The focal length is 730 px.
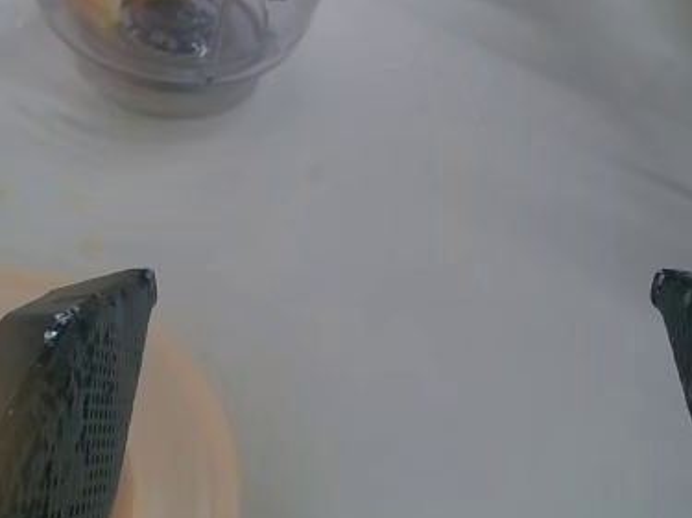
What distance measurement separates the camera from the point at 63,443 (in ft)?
0.23

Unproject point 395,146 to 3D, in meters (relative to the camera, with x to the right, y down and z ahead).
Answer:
(0.020, -0.046, 0.295)

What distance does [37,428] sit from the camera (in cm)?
6.3

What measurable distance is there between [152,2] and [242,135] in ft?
0.20

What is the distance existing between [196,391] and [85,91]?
0.14 meters

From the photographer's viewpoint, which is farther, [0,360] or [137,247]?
[137,247]

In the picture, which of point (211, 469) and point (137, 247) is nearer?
point (211, 469)

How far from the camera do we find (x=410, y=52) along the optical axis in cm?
33.9

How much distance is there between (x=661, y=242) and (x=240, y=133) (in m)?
0.18

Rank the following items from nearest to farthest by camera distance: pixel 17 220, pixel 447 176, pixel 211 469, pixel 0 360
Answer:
pixel 0 360 → pixel 211 469 → pixel 17 220 → pixel 447 176

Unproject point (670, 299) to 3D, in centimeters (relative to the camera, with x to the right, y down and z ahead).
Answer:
(4.3, 0.5, 9.7)

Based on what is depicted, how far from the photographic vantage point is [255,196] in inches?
10.18

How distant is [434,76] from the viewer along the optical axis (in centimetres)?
33.3

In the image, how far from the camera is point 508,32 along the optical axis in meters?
0.37

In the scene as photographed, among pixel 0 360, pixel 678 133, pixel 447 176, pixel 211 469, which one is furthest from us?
pixel 678 133

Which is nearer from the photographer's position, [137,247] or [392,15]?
[137,247]

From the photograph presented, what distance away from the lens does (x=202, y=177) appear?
258 mm

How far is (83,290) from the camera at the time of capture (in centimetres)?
8.8

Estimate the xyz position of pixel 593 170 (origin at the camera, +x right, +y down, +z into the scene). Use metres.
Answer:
(0.109, -0.040, 0.321)

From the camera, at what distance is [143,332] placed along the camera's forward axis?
9.8 cm

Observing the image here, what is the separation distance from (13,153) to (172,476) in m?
0.13

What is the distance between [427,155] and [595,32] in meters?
0.17

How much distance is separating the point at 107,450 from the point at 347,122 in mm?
230
